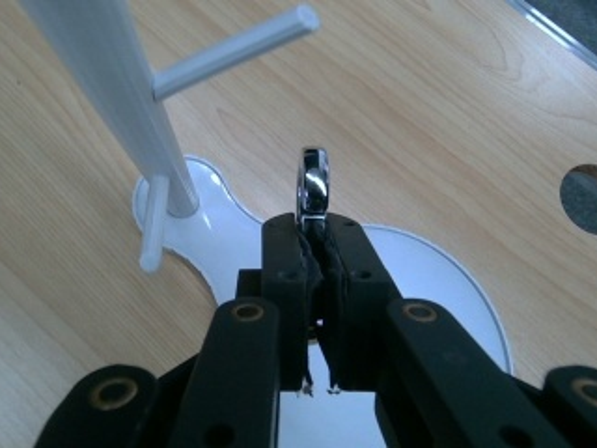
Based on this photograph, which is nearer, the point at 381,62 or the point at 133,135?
the point at 133,135

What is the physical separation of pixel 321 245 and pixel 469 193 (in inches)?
7.90

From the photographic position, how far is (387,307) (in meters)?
0.074

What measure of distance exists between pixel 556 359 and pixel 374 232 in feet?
0.450

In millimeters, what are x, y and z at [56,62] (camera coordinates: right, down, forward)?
(-161, -108, 259)

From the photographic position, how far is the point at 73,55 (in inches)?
3.59

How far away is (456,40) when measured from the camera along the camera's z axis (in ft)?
0.975

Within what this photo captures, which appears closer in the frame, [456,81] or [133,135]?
[133,135]

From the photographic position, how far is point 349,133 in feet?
0.894

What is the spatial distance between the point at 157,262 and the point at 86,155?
153mm

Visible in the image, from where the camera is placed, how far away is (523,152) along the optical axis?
28.4 centimetres

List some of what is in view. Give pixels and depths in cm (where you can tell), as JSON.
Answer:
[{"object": "peg", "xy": [239, 49], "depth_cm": 10.4}, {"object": "small shiny metal ring", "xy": [312, 183]}, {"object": "white stand", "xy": [107, 88], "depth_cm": 10.4}]

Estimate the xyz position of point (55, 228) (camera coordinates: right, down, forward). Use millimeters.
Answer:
(-148, 3, 237)

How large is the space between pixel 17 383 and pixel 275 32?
0.774 feet

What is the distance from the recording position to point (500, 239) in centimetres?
26.9

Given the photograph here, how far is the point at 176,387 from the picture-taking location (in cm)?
6.3

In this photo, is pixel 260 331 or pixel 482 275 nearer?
pixel 260 331

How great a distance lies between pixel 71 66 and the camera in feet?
0.316
